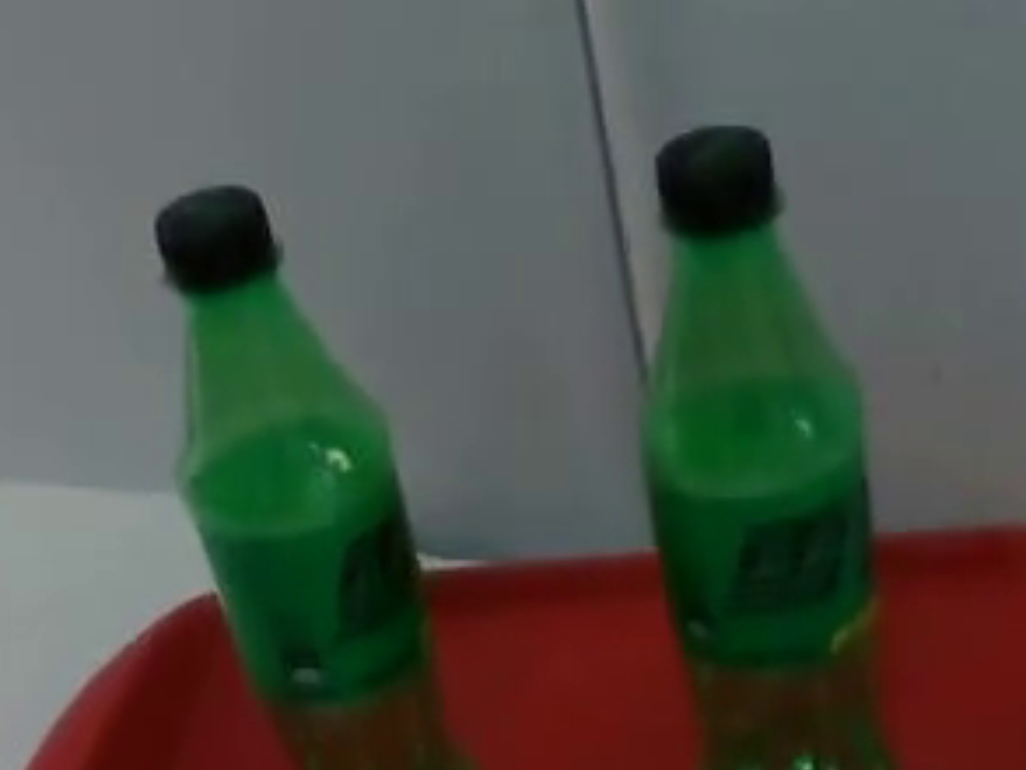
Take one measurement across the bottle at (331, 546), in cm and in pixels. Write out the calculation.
Real size ≈ 5.6 cm
Edges: (216, 578), (408, 525)
Size in pixels = √((408 - 216)² + (578 - 525)²) = 199 px
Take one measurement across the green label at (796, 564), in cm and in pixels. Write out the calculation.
Real size ≈ 5.6 cm
Edges: (666, 578), (868, 557)
Size in pixels = √((868 - 666)² + (578 - 557)²) = 203 px
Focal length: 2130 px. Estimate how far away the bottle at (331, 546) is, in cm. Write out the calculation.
Depth = focal length · real size / size in pixels = 2130 · 5.6 / 199 = 59.9 cm
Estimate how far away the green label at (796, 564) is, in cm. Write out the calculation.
Depth = focal length · real size / size in pixels = 2130 · 5.6 / 203 = 58.8 cm
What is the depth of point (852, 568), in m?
0.583
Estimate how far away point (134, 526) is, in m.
0.897
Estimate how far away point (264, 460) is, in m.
0.576
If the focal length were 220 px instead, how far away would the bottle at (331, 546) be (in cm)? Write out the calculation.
Depth = focal length · real size / size in pixels = 220 · 5.6 / 199 = 6.2 cm
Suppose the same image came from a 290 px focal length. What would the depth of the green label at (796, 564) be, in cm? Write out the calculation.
Depth = focal length · real size / size in pixels = 290 · 5.6 / 203 = 8.0 cm
